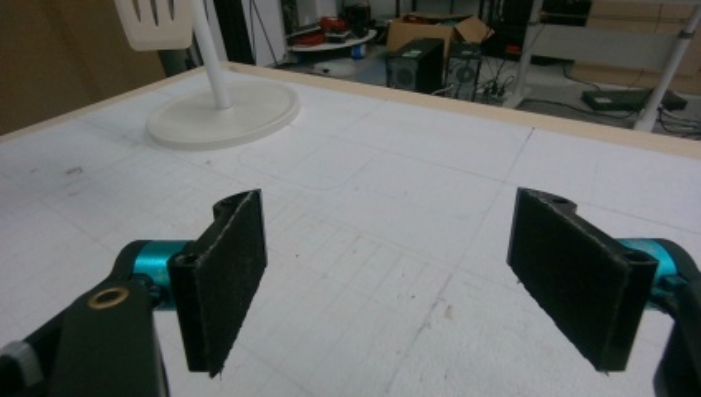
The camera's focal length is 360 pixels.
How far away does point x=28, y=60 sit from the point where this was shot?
1.39 metres
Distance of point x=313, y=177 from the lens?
0.37 metres
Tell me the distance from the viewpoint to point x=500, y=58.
2.68 metres
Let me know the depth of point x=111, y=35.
1.62 metres
